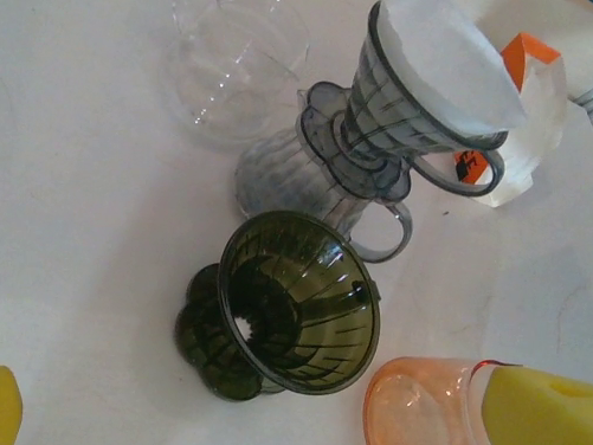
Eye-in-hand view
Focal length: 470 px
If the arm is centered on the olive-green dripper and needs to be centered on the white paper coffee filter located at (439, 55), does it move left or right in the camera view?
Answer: right
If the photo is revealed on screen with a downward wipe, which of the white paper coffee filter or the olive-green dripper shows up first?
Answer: the white paper coffee filter
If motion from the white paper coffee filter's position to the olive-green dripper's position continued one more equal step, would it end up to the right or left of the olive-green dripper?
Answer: left
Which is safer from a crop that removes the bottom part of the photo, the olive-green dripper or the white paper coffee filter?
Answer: the white paper coffee filter
